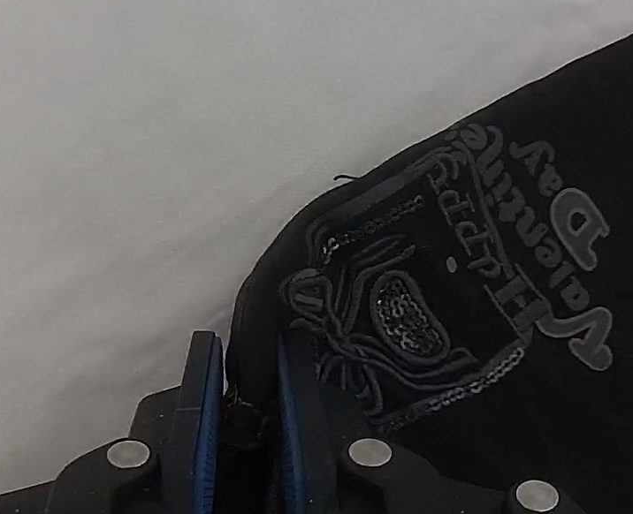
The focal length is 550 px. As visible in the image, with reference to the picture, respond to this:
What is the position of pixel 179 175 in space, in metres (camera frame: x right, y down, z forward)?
(-0.041, -0.024, 0.158)

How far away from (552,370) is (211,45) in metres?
0.144

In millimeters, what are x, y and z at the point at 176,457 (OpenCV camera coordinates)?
(-22, 33, 82)

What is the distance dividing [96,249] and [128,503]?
0.099 metres

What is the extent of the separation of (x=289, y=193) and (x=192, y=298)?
4.1cm

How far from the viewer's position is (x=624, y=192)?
14.5cm

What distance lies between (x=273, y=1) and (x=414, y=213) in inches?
3.43

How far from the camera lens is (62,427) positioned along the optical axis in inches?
5.70

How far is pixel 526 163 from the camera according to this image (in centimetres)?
14.6

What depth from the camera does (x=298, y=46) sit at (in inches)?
6.50

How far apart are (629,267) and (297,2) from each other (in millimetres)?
134

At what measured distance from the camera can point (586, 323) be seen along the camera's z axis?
0.461 feet

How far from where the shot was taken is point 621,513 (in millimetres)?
131

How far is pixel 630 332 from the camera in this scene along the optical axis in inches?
5.50

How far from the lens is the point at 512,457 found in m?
0.137

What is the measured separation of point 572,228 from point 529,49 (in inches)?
2.47

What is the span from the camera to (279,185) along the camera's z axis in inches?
6.15

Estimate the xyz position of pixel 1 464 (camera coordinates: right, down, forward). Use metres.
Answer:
(-0.096, 0.068, 0.142)
